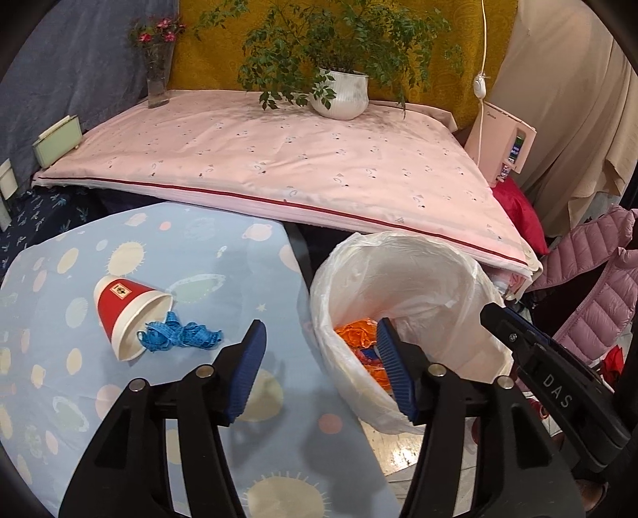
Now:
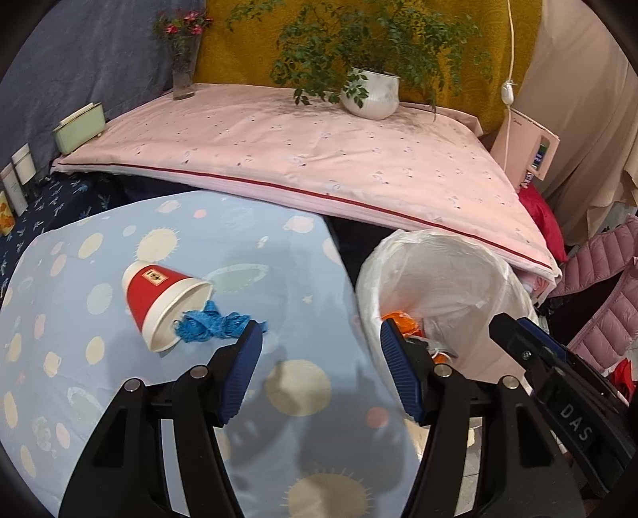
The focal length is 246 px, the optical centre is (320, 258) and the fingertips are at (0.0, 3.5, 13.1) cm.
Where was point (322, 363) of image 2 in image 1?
[275, 370]
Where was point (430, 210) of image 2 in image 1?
[391, 211]
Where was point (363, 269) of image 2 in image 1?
[316, 276]
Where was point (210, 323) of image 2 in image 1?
[170, 333]
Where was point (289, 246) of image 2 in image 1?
[245, 255]
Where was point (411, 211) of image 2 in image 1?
[369, 213]
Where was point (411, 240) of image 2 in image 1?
[370, 243]
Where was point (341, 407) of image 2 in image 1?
[294, 413]
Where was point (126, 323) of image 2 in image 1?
[99, 335]
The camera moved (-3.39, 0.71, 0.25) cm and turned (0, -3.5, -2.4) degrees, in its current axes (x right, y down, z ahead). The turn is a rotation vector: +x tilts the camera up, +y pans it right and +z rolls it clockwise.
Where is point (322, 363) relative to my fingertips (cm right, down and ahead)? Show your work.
Match in image 1: (275, 370)
Lens distortion: too large to triangulate
Depth by eye ≈ 20.0 cm
Right of the camera ≈ 0.2 cm
Down from the camera ≈ 9.1 cm
Offset = (right, down, depth) - fingertips = (0.2, 9.1, 20.0) - (0.0, 3.5, 13.1) = (0.2, 5.6, 6.9) cm
Between the fingers? no
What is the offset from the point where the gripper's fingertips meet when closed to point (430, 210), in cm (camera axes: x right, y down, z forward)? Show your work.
Match in image 1: (391, 211)
Lens distortion: too large to triangulate
Depth by eye ≈ 30.6 cm
Right of the camera ≈ 15.1 cm
Down from the camera ≈ -6.6 cm
Offset = (right, down, depth) - fingertips = (15.1, -6.6, 30.6) - (0.0, 3.5, 13.1) = (15.1, -10.1, 17.5) cm
Between the fingers? no
